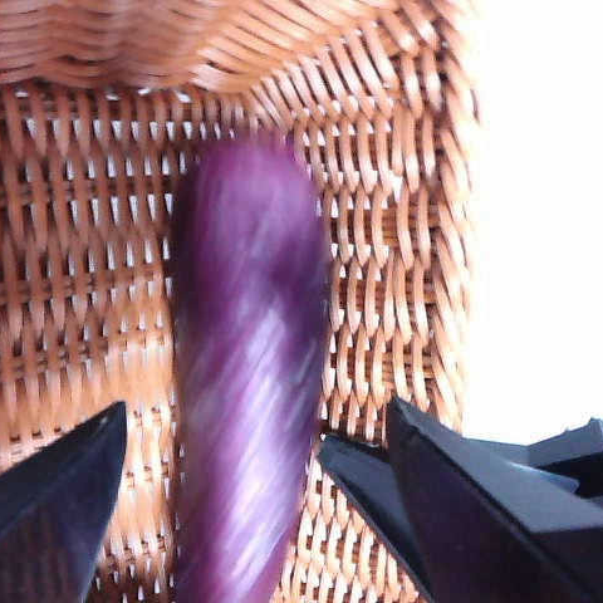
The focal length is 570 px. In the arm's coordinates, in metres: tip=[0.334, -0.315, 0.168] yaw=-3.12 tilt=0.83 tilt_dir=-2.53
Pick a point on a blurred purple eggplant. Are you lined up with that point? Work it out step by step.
Blurred purple eggplant: at (249, 376)
Where the gripper would land, going straight down: (257, 417)
Offset right in the picture ≈ 0.018 m
Offset up in the picture ≈ 0.008 m
Picture right, in the arm's axes = (cos(yaw), sin(yaw)) = (cos(-3.12), sin(-3.12)) = (-1.000, -0.022)
Picture up, in the arm's axes = (-sin(yaw), cos(yaw)) = (0.022, -1.000)
Move = offset right · picture right + offset up · picture up = 0.018 · (-1.000, -0.022) + 0.008 · (0.022, -1.000) = (-0.018, -0.008) m
New position = tip + move = (0.334, -0.315) + (-0.018, -0.008) = (0.316, -0.323) m
Distance to move = √((-0.018)² + (-0.008)²) = 0.01970 m
Lined up (within 0.02 m)? 0.01970 < 0.02, so yes
